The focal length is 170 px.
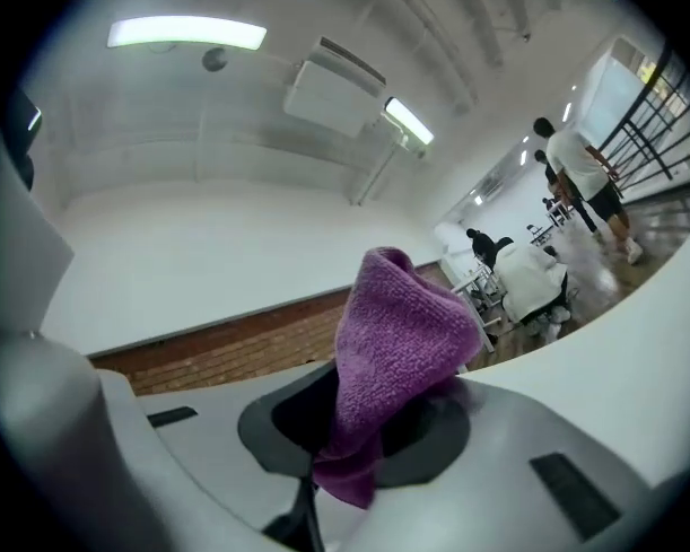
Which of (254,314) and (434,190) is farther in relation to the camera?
(434,190)

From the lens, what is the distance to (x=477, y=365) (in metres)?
1.369

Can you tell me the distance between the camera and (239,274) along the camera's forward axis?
1.214 m

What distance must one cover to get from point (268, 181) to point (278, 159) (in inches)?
11.84

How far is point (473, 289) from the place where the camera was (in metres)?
2.783

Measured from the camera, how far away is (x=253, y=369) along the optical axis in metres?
1.038

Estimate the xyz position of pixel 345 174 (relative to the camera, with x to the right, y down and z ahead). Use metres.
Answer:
(-0.014, -1.533, 2.370)

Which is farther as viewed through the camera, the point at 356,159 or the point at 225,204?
the point at 356,159

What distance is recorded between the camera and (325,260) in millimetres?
1696

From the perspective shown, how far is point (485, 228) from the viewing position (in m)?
5.164

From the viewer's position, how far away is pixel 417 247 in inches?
110.73

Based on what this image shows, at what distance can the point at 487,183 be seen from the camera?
4.687 meters

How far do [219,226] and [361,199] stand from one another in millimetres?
2013

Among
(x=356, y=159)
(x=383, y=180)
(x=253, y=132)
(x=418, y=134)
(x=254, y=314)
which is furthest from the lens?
(x=383, y=180)

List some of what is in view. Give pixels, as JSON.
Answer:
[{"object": "purple cloth", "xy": [402, 335]}]

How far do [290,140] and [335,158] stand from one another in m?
0.709

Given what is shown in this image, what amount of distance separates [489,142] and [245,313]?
4416 millimetres

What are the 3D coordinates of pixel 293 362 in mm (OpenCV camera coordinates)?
(-397, 653, 1191)
